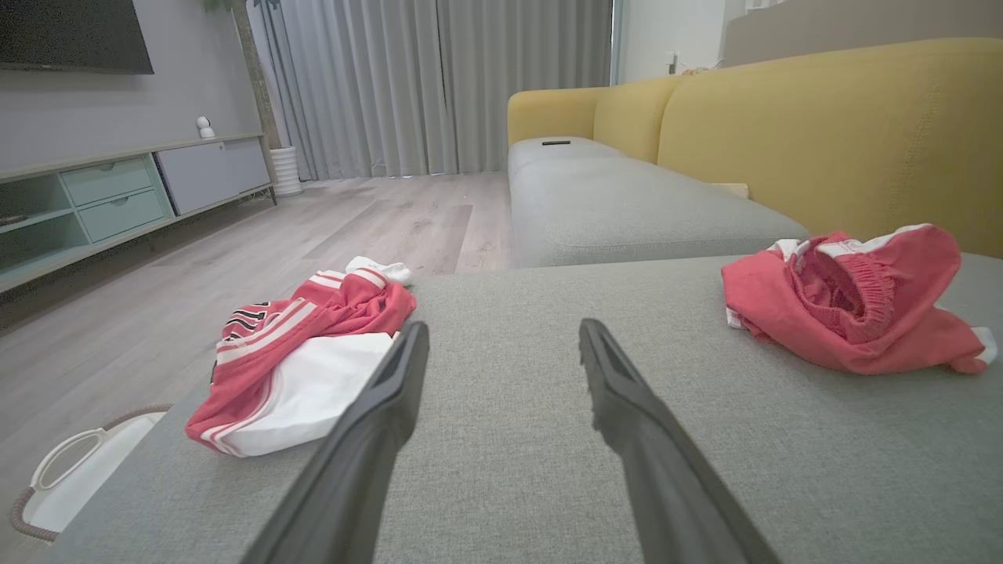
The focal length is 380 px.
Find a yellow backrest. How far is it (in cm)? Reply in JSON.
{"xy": [855, 131], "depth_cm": 69.7}
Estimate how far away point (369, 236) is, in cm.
198.7
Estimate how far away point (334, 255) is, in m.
1.760
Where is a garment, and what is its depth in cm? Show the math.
Position in the image: (834, 294)
Edges: (852, 239), (865, 372)
Size in pixels = √((865 - 852)² + (372 - 239)²) = 134 px
Physical size ≈ 9.8 cm
Depth = focal length · physical size / size in pixels = 380 · 9.8 / 134 = 27.8 cm
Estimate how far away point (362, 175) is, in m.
3.854
